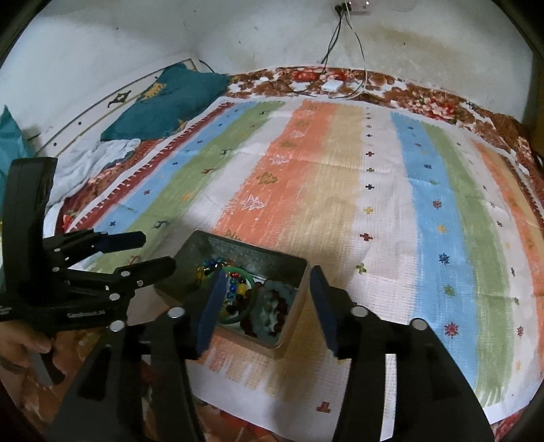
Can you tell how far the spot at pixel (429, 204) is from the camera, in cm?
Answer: ~29.5 cm
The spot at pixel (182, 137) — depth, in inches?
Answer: ~23.7 in
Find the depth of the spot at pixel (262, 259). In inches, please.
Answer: ~8.7 in
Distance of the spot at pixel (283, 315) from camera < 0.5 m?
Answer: yes
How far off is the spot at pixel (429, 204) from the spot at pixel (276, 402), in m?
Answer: ~0.376 m
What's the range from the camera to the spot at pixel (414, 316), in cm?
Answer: ~18.5 cm
